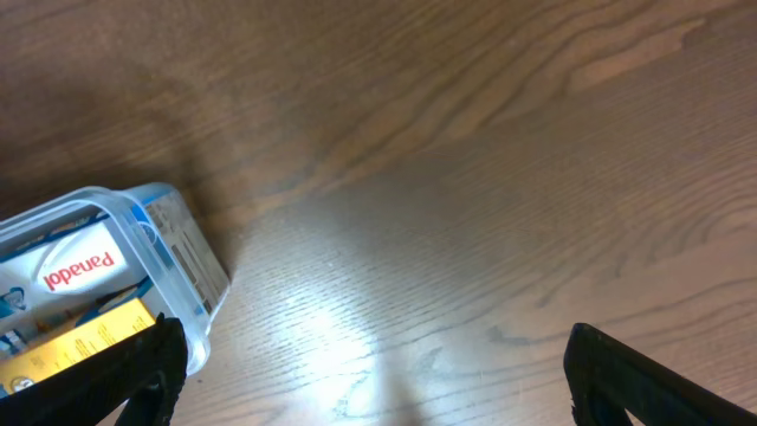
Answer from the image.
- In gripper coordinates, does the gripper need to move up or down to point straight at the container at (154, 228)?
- down
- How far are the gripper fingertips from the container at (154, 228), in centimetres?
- 21.6 centimeters
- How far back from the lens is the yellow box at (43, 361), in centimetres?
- 25.2 centimeters
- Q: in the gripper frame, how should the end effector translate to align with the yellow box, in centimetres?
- 22.1 centimeters to the left; 12.4 centimeters down
